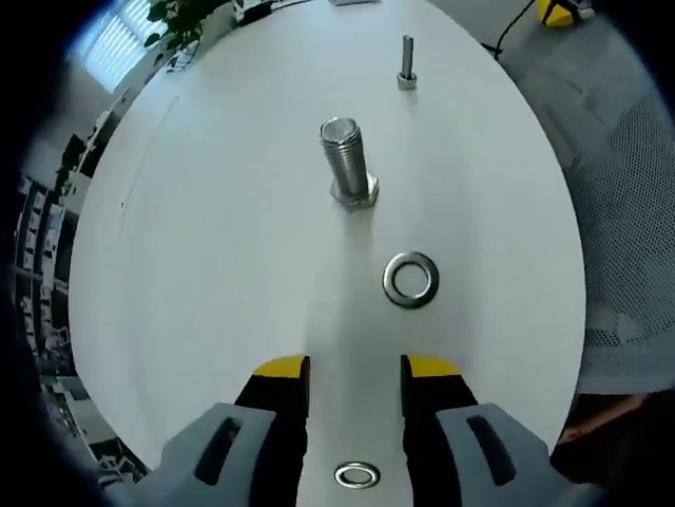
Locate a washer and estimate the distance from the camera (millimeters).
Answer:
[409, 280], 145 millimeters

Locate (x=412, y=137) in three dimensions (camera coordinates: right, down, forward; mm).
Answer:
(52, -101, 165)

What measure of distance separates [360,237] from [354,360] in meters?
0.085

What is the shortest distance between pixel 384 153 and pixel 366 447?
233 mm

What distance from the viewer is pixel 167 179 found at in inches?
7.91

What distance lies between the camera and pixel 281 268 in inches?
6.21

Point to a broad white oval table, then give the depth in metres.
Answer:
[211,265], 0.166 metres

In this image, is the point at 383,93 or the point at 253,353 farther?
the point at 383,93

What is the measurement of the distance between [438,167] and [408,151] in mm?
27

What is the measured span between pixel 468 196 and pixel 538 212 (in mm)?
73

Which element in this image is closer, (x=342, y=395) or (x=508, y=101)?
(x=342, y=395)

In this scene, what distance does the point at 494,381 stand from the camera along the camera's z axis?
0.406 feet

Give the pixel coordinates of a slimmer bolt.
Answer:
(406, 60)

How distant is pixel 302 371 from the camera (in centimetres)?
9.1

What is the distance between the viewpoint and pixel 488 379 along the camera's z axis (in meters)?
0.125

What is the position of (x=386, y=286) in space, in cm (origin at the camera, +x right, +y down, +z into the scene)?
(2.3, 2.0, 14.5)

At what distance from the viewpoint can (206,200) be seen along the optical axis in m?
0.181

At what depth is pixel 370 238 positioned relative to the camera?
0.154 meters

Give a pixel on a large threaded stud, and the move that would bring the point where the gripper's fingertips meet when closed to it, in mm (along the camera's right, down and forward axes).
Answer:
[346,165], offset (0, -99, -12)

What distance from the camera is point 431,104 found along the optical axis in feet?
0.561
